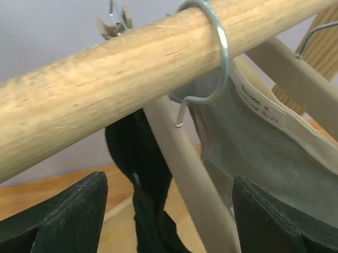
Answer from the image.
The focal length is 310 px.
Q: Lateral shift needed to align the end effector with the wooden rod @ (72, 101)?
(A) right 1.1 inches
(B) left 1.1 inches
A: B
